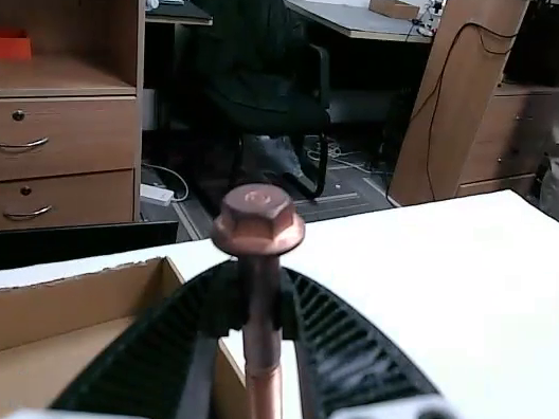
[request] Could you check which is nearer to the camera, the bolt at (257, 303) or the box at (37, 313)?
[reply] The bolt.
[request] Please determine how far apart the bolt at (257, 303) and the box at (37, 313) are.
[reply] About 249 millimetres.
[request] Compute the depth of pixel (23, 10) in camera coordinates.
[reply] About 949 millimetres.
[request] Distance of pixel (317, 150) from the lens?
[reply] About 1799 millimetres.
